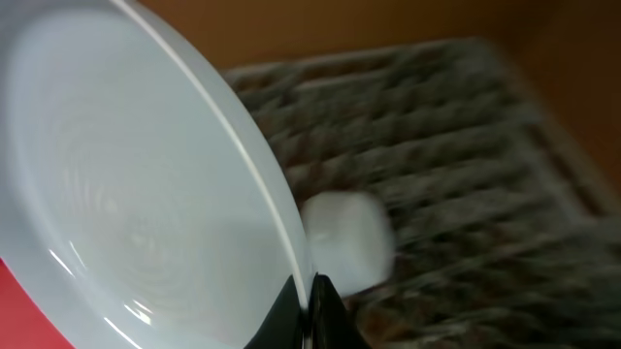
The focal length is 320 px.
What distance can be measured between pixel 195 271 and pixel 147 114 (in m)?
0.061

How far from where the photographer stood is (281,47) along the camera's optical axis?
43.2 cm

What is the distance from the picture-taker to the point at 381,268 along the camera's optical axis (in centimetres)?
33.3

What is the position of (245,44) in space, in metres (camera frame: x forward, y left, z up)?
(0.410, 0.082, 0.169)

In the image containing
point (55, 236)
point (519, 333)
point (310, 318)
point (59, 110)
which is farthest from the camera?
point (519, 333)

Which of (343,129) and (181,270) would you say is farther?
(343,129)

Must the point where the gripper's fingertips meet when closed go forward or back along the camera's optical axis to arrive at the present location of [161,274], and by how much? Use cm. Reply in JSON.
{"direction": "forward", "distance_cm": 3.6}

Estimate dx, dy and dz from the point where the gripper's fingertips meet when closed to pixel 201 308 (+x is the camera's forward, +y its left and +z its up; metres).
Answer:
(0.032, 0.043, -0.020)

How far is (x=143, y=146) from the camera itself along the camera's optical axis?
0.105m

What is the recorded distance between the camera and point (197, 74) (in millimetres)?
74

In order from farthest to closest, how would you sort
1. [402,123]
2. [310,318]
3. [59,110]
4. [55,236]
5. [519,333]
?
[402,123] > [519,333] > [55,236] > [59,110] > [310,318]

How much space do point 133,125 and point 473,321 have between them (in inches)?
16.87

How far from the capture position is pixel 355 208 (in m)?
0.322

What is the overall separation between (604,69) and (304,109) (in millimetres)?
455

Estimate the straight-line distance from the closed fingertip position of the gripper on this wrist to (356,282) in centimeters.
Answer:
22.8

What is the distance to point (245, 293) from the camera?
112mm

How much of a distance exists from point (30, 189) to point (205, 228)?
8.9 cm

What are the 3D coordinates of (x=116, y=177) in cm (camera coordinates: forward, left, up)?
(11.8, 7.2, -0.2)

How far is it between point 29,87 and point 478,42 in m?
0.592

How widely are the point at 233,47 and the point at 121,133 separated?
34.0 cm

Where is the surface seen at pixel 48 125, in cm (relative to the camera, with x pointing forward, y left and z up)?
(11.9, 9.9, 1.8)

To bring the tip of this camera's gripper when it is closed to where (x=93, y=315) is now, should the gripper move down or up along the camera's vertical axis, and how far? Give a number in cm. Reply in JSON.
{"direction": "down", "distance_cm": 3.1}

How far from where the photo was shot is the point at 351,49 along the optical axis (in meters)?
0.473

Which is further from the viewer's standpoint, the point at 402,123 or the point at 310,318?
the point at 402,123

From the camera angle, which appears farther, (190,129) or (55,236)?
(55,236)

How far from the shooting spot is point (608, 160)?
1.584 feet

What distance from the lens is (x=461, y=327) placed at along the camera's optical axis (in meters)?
0.376
